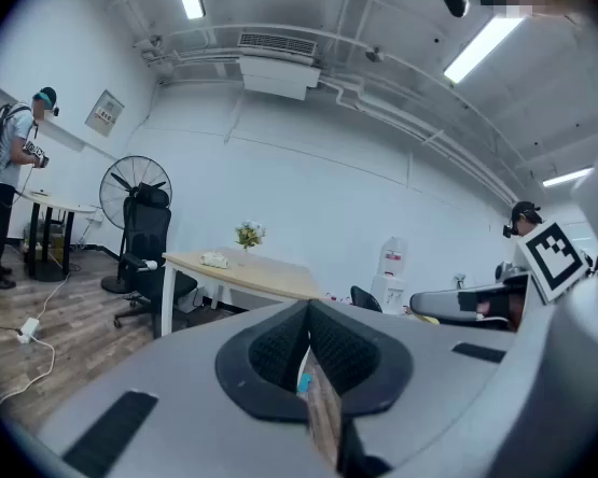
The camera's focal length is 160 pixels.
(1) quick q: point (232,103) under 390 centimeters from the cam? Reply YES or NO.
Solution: YES
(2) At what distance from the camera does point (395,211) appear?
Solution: 199 centimeters
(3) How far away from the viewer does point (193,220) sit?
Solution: 181 centimeters
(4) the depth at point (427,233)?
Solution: 204 centimeters
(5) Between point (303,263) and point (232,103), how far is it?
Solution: 247 centimeters
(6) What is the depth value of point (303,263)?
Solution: 189 centimeters
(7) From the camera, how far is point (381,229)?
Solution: 197 centimeters
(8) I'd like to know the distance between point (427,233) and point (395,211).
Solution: 67 centimeters
